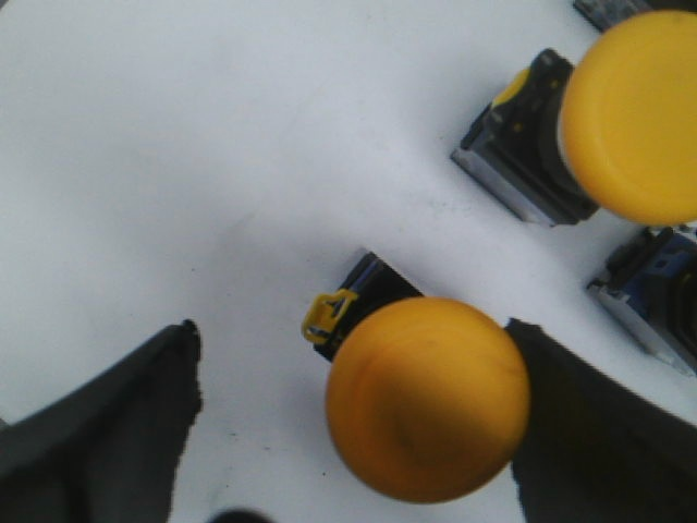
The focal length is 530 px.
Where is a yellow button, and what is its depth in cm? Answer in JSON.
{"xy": [429, 387], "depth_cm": 9.6}
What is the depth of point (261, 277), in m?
0.168
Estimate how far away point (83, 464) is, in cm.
7.4
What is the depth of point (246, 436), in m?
0.170
